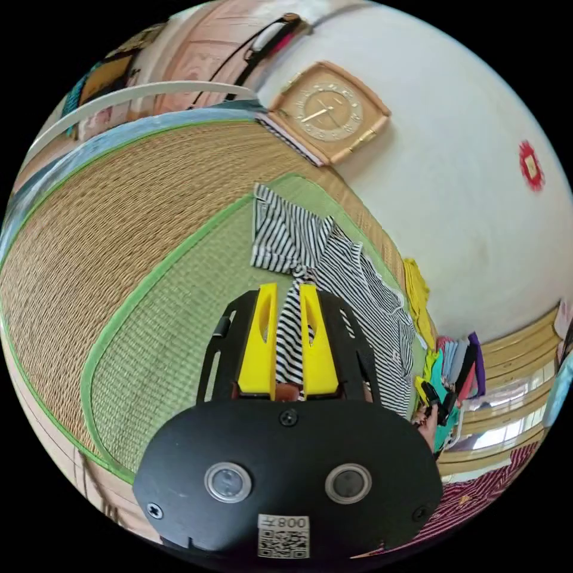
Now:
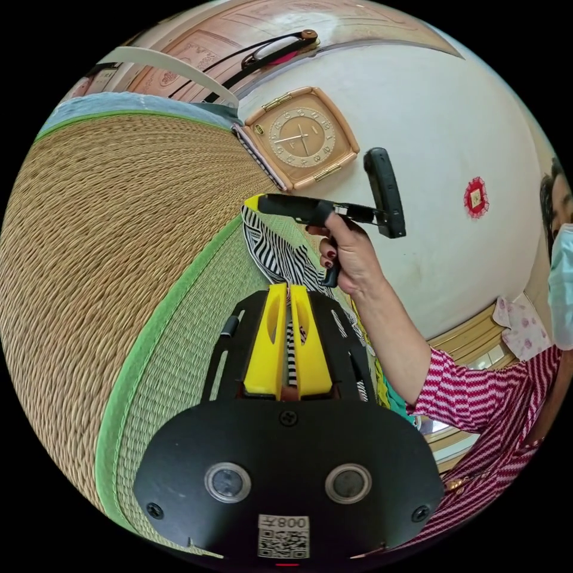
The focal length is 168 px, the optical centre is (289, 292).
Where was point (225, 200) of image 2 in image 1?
[238, 183]
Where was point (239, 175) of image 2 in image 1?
[260, 159]
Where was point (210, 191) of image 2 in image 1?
[223, 177]
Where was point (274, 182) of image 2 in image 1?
[307, 159]
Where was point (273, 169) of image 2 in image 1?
[305, 147]
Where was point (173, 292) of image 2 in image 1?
[176, 252]
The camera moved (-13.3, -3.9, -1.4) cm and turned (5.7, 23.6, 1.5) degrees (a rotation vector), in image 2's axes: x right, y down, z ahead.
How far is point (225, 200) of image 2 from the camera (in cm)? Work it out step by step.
Same point in image 1: (238, 183)
Lens distortion: too large to triangulate
Depth ≈ 30.5 cm
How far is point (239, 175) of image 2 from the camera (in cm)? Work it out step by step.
Same point in image 1: (260, 159)
Lens distortion: too large to triangulate
Depth ≈ 41.3 cm
